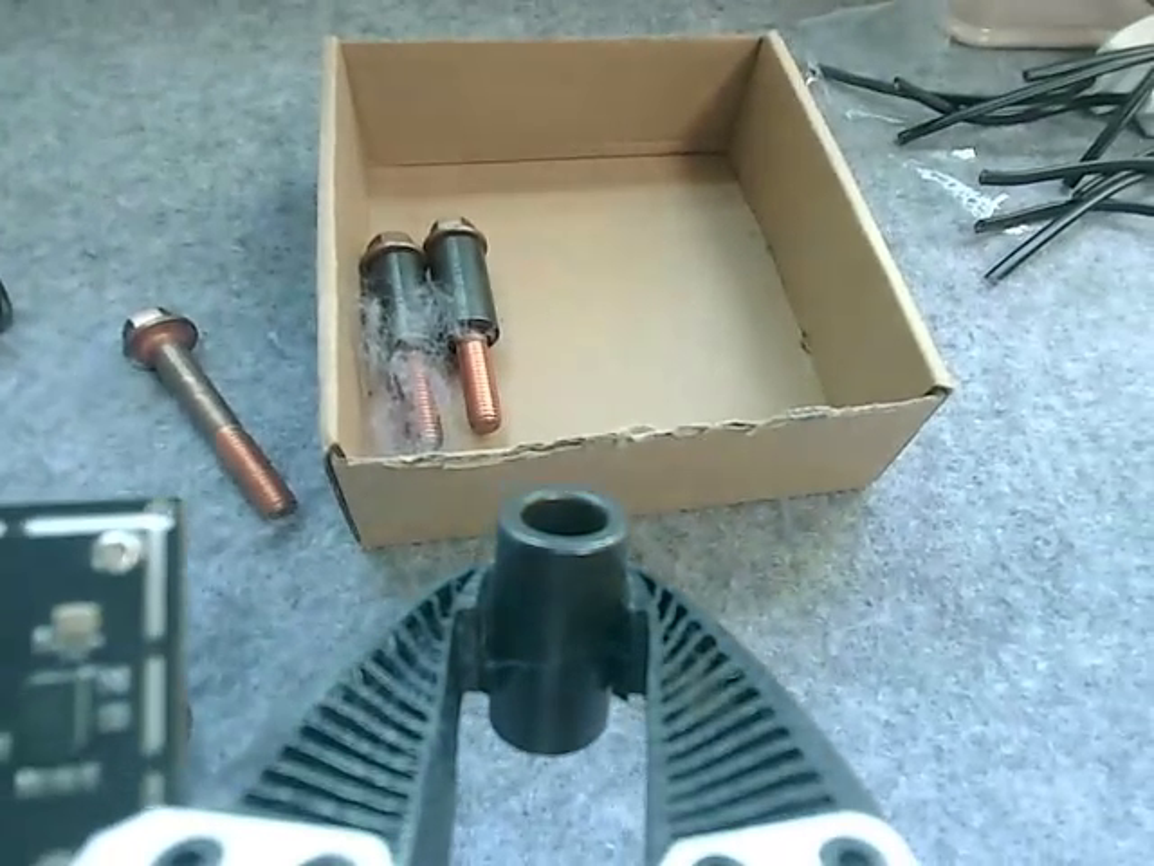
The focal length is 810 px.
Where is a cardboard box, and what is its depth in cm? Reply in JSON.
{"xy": [714, 341], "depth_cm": 26.9}
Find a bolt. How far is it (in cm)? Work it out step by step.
Location: (163, 338)
Opposite edges: (137, 313), (294, 499)
Size in the image = √((294 − 137)² + (499 − 313)²) = 243 px
True size ≈ 7.2 cm
Depth = focal length × true size ÷ size in the image = 810 × 7.2 ÷ 243 = 24.0 cm
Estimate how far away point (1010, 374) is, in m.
0.28
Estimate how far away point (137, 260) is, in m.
0.27
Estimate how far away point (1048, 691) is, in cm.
21.9
